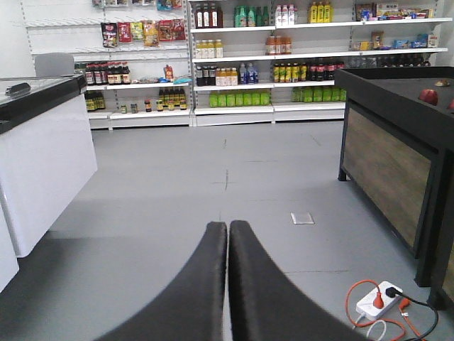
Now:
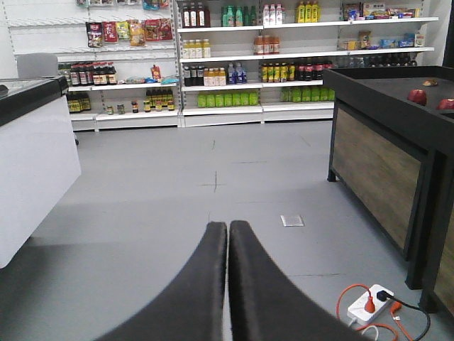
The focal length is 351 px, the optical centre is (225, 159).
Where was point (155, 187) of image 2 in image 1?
[168, 184]
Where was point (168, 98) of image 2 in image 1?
[180, 97]
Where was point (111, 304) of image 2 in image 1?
[125, 295]
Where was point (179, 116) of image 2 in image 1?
[190, 116]
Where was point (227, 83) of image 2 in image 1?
[239, 83]
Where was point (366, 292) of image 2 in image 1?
[375, 288]
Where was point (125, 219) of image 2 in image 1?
[138, 214]
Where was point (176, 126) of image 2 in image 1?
[187, 125]
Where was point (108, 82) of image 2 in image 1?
[122, 82]
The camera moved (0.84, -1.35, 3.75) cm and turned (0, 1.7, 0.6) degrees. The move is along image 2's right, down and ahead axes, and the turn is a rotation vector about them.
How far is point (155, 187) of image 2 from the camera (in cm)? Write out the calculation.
In image 1: (168, 184)
Lens distortion: small
With the camera's turn undone = (168, 184) rotated by (0, -1.7, -0.6) degrees = (158, 185)
Parallax in x = 158 - 155 = 3 px, too small to triangulate
Depth by eye ≈ 248.0 cm
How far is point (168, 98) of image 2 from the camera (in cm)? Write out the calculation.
In image 1: (180, 97)
Lens distortion: small
With the camera's turn undone = (180, 97) rotated by (0, -1.7, -0.6) degrees = (169, 97)
Parallax in x = 169 - 168 = 1 px, too small to triangulate
Depth by eye ≈ 399.7 cm
